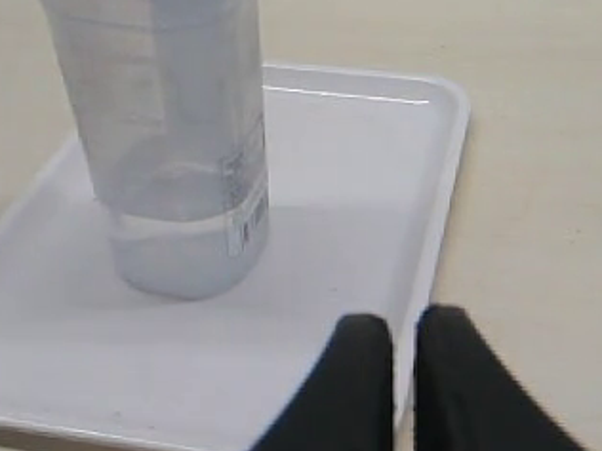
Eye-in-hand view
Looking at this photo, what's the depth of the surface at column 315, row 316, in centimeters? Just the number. 38.7
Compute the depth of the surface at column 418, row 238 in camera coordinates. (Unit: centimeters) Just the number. 42.1
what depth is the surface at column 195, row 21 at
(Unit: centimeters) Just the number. 30.8
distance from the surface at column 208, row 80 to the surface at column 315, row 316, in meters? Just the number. 0.114
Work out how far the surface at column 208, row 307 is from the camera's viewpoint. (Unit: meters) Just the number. 0.395
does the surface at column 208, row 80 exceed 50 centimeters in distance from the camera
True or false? False.
